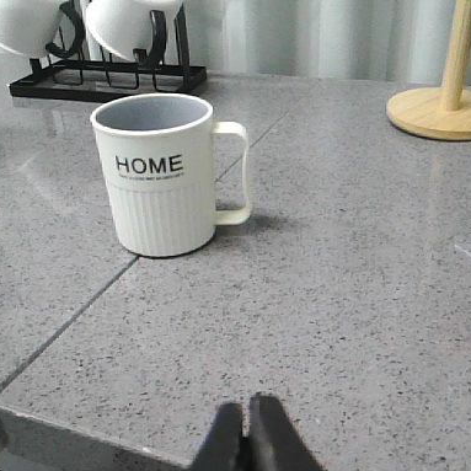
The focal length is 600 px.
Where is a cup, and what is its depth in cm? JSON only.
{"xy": [155, 138], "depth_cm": 38.5}
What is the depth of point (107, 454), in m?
0.306
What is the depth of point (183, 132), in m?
0.391
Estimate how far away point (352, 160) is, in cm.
57.2
